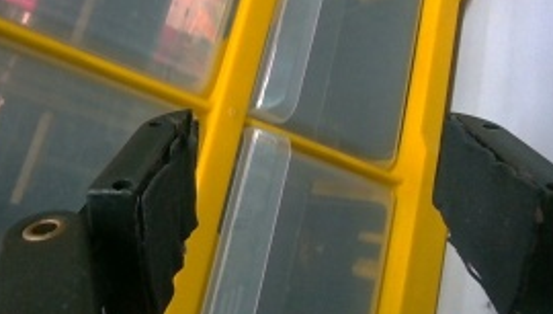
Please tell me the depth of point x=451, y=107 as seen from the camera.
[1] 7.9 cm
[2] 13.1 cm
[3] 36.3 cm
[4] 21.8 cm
[4]
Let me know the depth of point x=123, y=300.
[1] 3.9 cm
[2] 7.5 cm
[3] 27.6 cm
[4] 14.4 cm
[2]
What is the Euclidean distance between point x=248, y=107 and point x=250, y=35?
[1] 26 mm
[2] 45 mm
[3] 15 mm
[1]
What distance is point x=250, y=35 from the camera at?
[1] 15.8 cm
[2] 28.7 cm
[1]
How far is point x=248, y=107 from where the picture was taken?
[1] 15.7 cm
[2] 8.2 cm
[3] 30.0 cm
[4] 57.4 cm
[1]
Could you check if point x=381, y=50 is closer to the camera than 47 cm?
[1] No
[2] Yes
[2]
